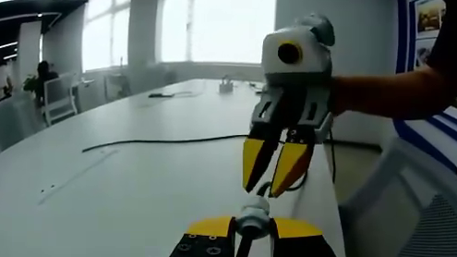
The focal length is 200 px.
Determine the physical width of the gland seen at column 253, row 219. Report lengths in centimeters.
Approximately 2.0 cm.

